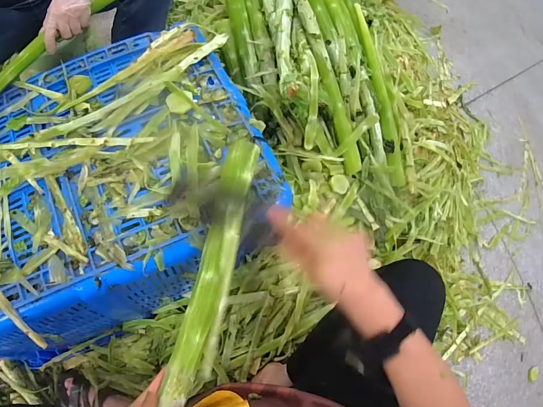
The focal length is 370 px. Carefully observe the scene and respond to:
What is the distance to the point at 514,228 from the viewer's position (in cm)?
101.1

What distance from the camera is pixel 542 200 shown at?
1082mm

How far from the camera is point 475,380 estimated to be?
0.81 m

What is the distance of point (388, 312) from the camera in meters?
0.40

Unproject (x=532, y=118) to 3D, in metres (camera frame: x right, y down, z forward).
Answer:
(1.109, -0.383, 1.230)

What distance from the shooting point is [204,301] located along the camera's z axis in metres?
0.39

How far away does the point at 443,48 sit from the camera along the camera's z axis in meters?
1.23

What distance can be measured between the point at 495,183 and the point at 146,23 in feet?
3.59

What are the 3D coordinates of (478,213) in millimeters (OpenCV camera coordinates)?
(629, 12, 989)

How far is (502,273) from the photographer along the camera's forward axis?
37.00 inches

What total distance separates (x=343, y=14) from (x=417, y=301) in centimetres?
61.8

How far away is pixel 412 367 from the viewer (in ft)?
1.20

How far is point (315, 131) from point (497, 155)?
2.577 feet

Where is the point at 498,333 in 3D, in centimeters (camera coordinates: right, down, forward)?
(67.4, 34.6, 87.1)

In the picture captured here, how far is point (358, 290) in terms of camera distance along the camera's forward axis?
0.41 metres
